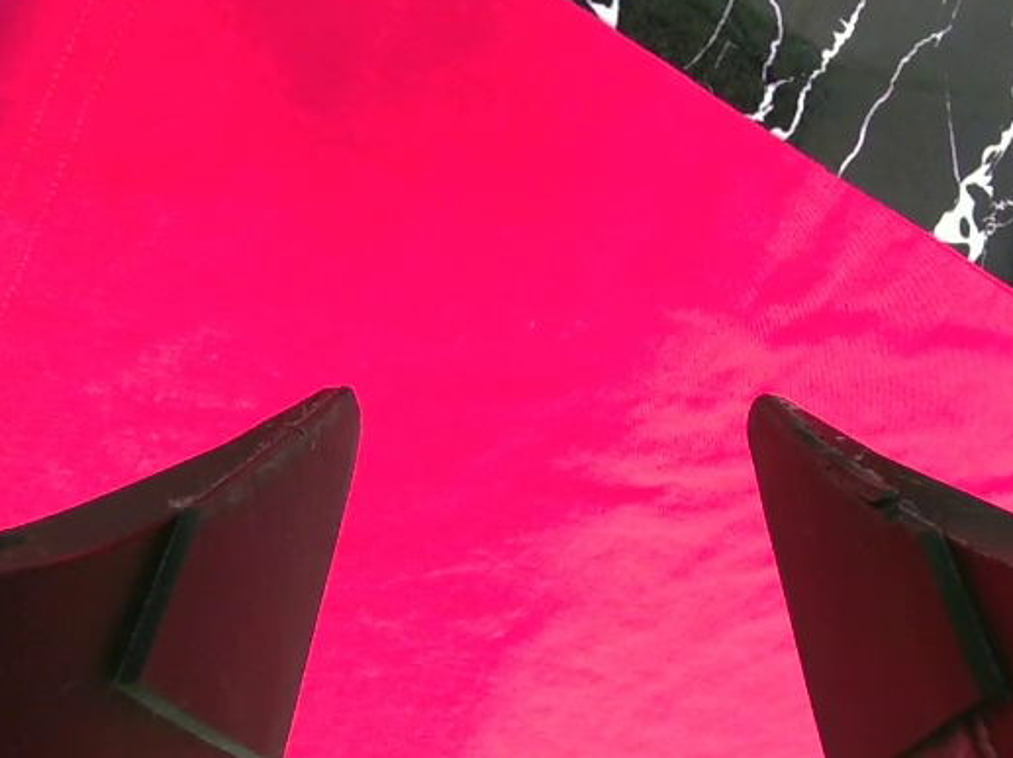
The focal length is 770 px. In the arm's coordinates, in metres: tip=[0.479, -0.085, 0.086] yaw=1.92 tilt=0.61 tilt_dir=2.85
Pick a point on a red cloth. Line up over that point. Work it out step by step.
Red cloth: at (279, 145)
Spot straight below the gripper: (458, 289)
Gap right in the picture ≈ -0.042 m
Gap up in the picture ≈ 0.042 m
Picture right, in the arm's axes = (cos(yaw), sin(yaw)) = (cos(1.92), sin(1.92)) = (-0.342, 0.940)
Picture up, in the arm's axes = (-sin(yaw), cos(yaw)) = (-0.940, -0.342)
Move = gap right × picture right + gap up × picture up = -0.042 × (-0.342, 0.940) + 0.042 × (-0.940, -0.342) = (-0.025, -0.054) m
Goal = tip + move = (0.479, -0.085) + (-0.025, -0.054) = (0.454, -0.139) m
Length of the move = √((-0.025)² + (-0.054)²) = 0.060 m
Lined up before moving (within 0.02 m)? 0.060 ≥ 0.02, so no
